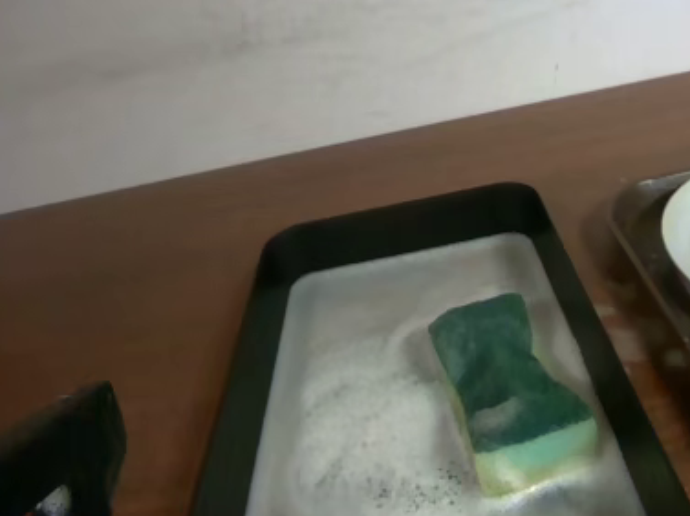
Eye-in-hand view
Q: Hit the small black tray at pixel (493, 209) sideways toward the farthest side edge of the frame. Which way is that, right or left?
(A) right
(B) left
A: (B)
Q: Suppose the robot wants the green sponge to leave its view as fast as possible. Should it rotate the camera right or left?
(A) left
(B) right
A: (A)
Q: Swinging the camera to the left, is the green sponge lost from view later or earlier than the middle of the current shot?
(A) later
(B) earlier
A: (B)
